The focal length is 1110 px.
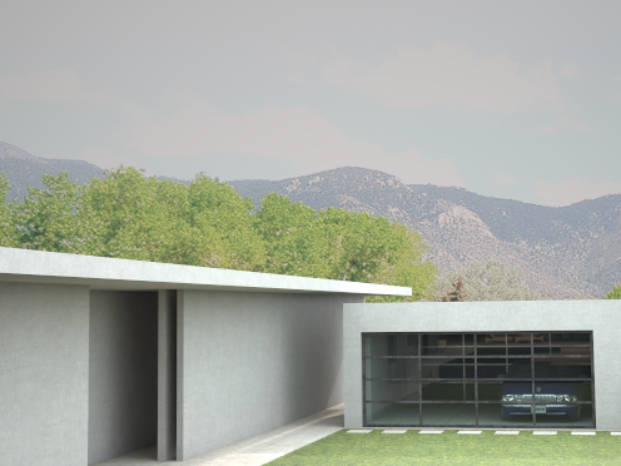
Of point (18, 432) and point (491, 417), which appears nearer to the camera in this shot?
point (18, 432)

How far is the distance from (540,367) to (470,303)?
206 centimetres

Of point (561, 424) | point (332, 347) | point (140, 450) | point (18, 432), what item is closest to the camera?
point (18, 432)

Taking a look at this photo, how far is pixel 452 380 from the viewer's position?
24.5m

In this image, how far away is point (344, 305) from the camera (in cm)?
2509

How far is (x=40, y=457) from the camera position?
14664mm

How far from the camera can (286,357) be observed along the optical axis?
26.0m

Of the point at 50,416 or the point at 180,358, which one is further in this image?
the point at 180,358

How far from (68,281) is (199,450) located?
7.13 metres

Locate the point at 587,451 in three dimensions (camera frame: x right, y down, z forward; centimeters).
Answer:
(504, 397, 1996)

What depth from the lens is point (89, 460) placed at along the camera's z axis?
63.4 feet

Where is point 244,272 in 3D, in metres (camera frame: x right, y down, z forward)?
(-1.07, 0.65, 18.25)

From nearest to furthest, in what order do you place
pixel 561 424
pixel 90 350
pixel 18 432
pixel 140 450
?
pixel 18 432
pixel 90 350
pixel 140 450
pixel 561 424

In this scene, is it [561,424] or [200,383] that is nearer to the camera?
[200,383]

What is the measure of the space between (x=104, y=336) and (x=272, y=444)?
13.7 ft

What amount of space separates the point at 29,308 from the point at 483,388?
1259 centimetres

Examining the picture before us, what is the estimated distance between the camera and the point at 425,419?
2462cm

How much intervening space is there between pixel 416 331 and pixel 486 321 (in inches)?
62.2

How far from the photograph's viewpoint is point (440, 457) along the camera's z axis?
63.8 feet

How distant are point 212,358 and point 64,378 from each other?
19.5 feet

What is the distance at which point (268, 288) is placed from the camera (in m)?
20.5

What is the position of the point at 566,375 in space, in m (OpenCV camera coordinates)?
(5.57, 3.10, 23.90)

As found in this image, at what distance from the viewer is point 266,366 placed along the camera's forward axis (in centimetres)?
2440
